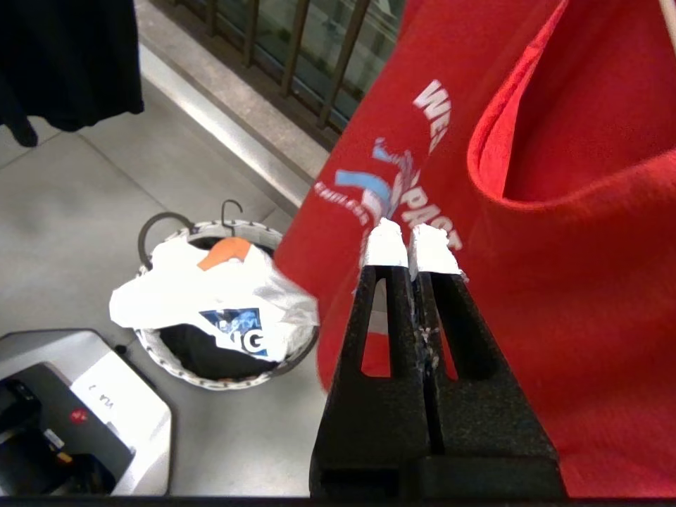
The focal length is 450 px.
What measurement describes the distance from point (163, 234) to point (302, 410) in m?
0.588

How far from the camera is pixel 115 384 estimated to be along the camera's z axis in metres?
0.926

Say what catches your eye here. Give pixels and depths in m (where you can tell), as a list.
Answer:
- white cloth [209,296]: 0.917 m
- laundry basket [196,377]

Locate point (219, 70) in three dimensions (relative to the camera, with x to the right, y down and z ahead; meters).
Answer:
(-0.300, -0.467, 1.188)

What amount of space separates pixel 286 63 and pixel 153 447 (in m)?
0.885

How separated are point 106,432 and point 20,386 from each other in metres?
0.183

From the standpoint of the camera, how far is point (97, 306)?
1163 millimetres

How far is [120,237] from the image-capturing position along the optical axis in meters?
1.229

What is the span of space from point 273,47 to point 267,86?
0.326 ft

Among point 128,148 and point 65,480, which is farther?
point 128,148

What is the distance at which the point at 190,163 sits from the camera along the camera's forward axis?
1330 millimetres

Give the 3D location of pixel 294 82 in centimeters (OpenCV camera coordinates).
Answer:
(-10.6, -42.6, 115.0)

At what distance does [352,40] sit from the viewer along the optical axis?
93.1cm

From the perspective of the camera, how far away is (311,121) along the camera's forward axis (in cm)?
116.1

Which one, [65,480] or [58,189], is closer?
[65,480]

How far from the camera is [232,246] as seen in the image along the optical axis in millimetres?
969

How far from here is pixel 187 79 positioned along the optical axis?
119.4 centimetres
